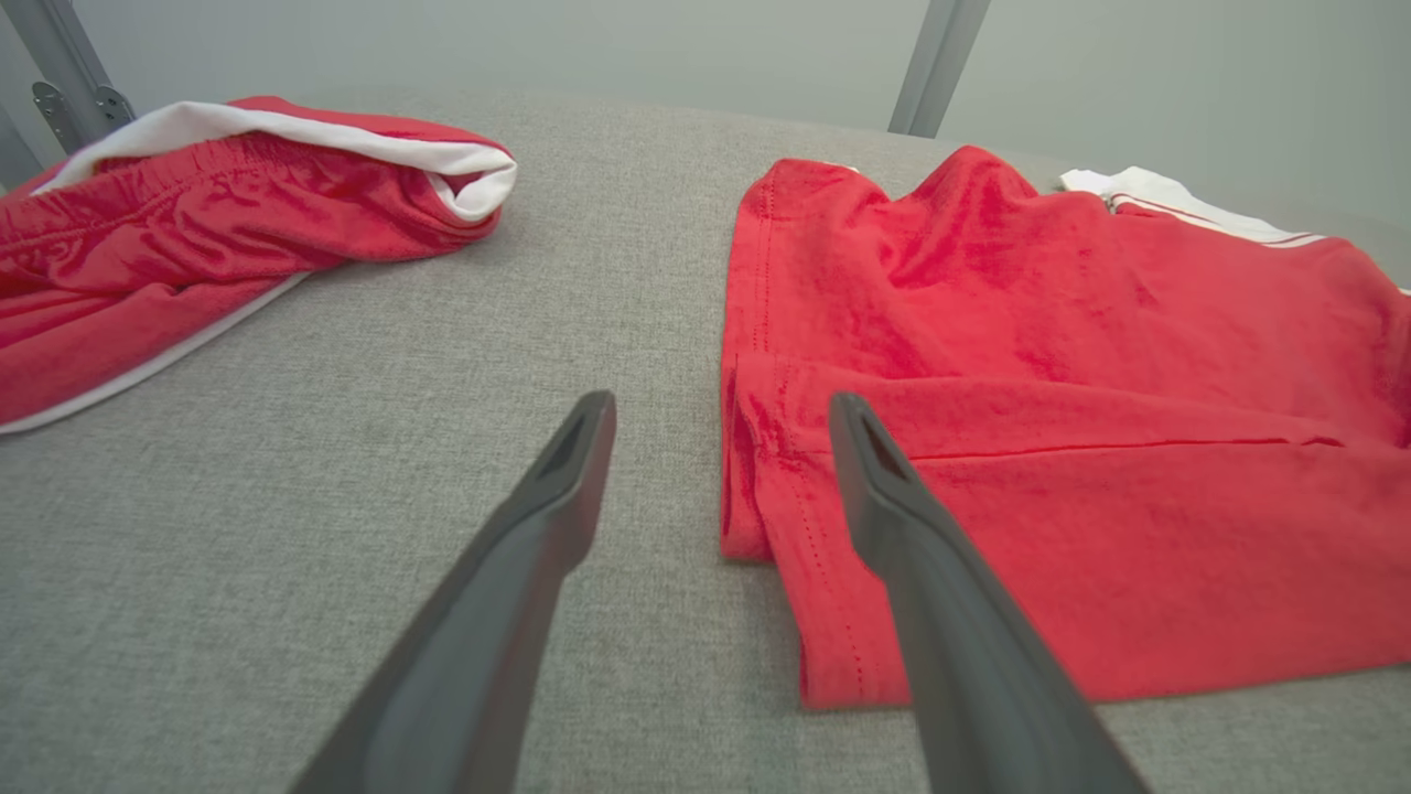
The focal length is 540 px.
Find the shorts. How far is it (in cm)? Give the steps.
Position in the image: (219, 208)
Opposite edges: (176, 104), (261, 306)
Size in pixels = sqrt((261 - 176)**2 + (306 - 104)**2) = 219 px
True size ~ 7.4 cm
Distance = focal length * true size / size in pixels = 540 * 7.4 / 219 = 18.2 cm
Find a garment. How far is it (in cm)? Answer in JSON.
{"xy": [1048, 387], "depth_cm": 17.0}
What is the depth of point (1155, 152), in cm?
75.3
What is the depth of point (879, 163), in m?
0.341
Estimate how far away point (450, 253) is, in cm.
22.1
